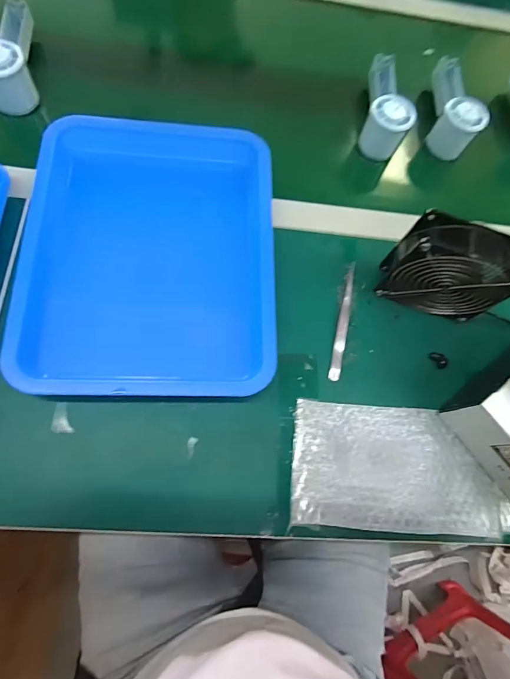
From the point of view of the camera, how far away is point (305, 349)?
44.6 centimetres

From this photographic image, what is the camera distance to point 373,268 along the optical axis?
0.480m

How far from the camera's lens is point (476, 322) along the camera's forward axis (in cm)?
46.2

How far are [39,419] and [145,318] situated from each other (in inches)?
6.16

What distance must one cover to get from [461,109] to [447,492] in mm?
478

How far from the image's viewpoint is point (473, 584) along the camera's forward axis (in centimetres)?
105.7

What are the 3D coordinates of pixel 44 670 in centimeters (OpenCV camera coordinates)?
(-41.4, 65.2, 77.6)

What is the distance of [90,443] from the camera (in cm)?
39.3

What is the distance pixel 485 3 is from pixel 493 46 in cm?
7.7

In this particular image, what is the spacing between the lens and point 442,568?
3.440 feet

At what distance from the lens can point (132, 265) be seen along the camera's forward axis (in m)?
0.463

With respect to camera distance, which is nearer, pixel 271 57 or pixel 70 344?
pixel 70 344

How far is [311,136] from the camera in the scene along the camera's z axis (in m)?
0.793

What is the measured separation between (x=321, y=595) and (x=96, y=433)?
14.35 inches

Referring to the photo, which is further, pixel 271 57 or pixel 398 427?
pixel 271 57

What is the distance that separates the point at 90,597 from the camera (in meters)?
0.497

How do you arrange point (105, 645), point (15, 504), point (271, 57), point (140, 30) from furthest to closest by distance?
point (271, 57) > point (140, 30) > point (105, 645) > point (15, 504)

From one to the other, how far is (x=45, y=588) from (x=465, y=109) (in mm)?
1123

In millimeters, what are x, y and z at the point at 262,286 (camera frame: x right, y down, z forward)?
(8, -57, 430)

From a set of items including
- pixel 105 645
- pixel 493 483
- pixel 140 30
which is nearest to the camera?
pixel 493 483

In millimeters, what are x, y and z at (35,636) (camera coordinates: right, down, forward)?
(-435, 590, 783)

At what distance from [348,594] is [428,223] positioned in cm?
47.6
